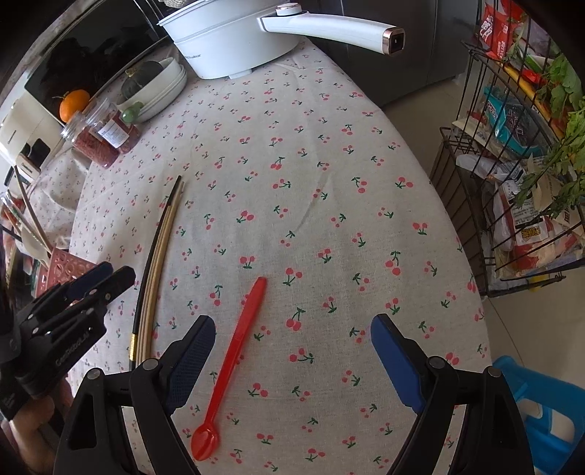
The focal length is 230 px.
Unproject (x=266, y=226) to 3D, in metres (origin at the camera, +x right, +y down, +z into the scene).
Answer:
(-0.024, -0.027, 0.198)

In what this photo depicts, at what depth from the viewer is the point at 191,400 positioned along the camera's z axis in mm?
163

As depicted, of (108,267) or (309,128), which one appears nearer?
(108,267)

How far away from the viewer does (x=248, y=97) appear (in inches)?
10.53

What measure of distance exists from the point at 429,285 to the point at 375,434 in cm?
12.3

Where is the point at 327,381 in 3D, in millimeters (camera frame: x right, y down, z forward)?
(24, 90, 146)

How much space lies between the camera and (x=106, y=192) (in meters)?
0.29

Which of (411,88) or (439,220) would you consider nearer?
(439,220)

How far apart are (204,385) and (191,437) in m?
0.07

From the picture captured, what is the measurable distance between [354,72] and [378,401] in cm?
61.1

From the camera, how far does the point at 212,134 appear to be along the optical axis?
10.13 inches

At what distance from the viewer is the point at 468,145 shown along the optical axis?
245 mm

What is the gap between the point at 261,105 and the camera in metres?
0.26

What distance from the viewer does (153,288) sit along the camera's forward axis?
0.20 metres

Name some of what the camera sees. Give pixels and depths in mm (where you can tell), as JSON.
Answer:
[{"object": "red plastic spoon", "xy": [237, 351], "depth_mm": 166}, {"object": "blue stool", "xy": [540, 409]}, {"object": "wire rack", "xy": [512, 164]}]

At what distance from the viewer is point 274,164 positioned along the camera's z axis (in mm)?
217

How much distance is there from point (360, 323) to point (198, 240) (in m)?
0.17

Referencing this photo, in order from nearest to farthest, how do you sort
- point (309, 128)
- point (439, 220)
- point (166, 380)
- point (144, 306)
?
point (166, 380)
point (439, 220)
point (144, 306)
point (309, 128)
